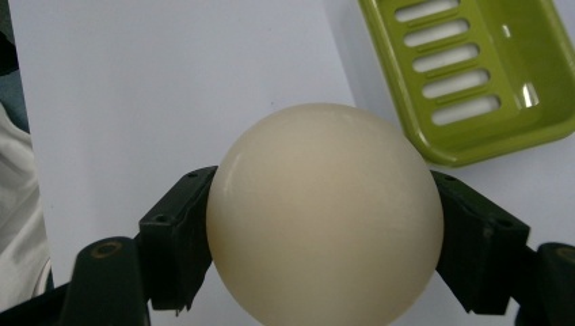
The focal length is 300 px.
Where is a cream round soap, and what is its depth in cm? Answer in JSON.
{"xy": [324, 222], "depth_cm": 7.2}
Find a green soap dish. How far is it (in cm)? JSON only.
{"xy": [476, 56], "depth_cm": 17.8}
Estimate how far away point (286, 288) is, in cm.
7.4
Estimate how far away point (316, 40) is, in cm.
19.4
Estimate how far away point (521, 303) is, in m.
0.065
